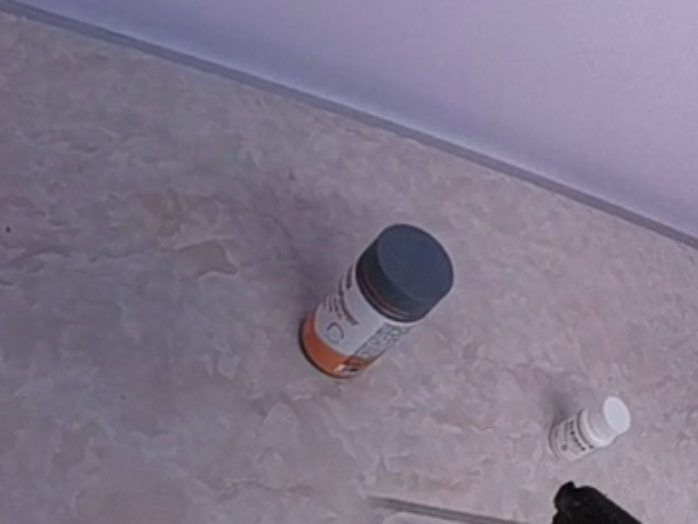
Q: Guess how far the point at (123,446) is from the lens.
A. 35.5 cm
B. 113.9 cm
C. 52.4 cm
D. 77.2 cm
A: A. 35.5 cm
Q: Tell me the distance between the point at (123,446) and the bottle at pixel (375,301).
A. 10.7 cm
B. 16.3 cm
A: B. 16.3 cm
Q: Tell me if the bottle at pixel (375,301) is nearer to the camera than 23 cm.
A. No
B. Yes
A: A. No
Q: Depth estimate for the point at (400,16), please.
A. 83.3 cm
B. 56.2 cm
A: B. 56.2 cm
